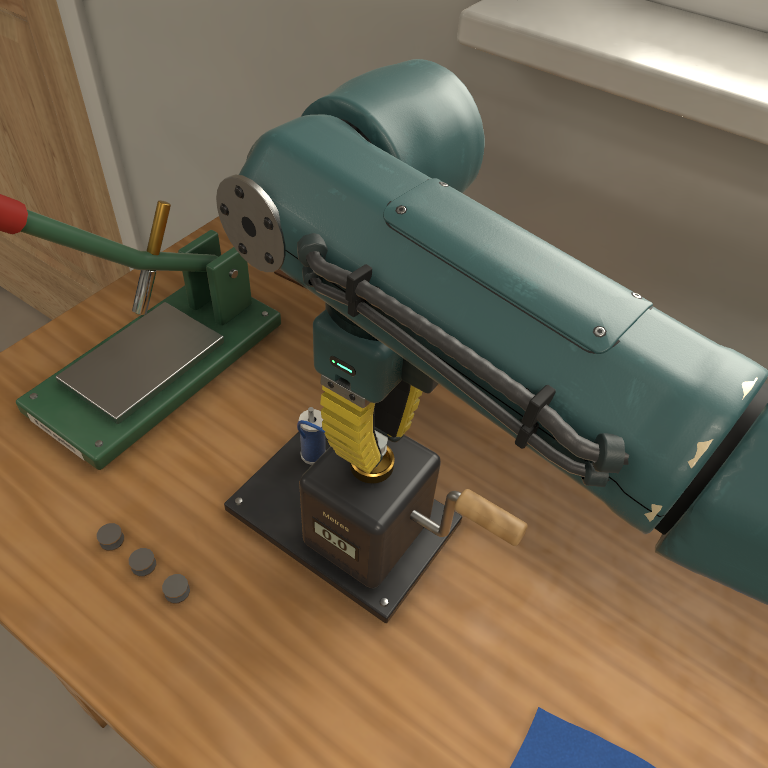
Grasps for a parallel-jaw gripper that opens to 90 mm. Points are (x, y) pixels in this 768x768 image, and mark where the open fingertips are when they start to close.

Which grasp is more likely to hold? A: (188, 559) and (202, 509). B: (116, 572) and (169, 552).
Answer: B

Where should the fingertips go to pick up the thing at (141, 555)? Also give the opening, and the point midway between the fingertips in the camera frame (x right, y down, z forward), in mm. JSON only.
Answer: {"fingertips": [[118, 575], [167, 552]], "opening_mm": 42, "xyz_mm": [-204, 152, 588]}

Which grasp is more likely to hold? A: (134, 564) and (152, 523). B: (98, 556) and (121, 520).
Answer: B

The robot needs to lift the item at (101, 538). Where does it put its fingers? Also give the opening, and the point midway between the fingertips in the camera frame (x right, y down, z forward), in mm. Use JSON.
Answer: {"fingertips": [[87, 550], [134, 527]], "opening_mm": 42, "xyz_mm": [-237, 134, 602]}

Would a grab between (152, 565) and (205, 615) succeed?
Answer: No

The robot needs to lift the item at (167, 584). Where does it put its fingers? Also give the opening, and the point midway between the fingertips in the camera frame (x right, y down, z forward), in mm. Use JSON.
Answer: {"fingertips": [[151, 601], [201, 580]], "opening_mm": 42, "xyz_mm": [-171, 171, 574]}

